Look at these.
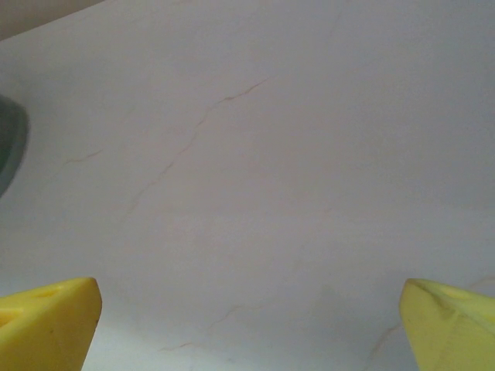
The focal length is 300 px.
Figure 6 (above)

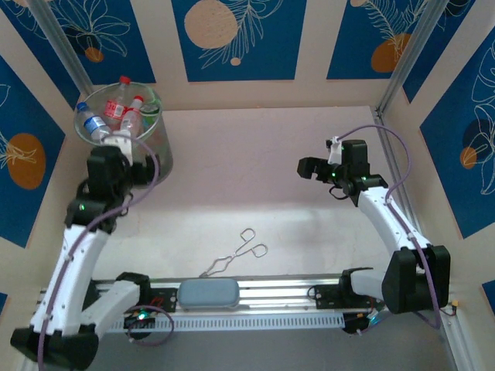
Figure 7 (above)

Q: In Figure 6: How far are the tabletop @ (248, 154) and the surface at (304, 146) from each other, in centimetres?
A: 5.6 centimeters
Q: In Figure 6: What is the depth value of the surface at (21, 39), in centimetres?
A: 60.7 centimeters
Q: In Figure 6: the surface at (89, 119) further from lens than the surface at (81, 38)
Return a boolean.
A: false
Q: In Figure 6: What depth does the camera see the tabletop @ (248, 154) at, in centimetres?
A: 29.7 centimeters
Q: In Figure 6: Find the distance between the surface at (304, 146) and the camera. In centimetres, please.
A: 27.4 centimeters
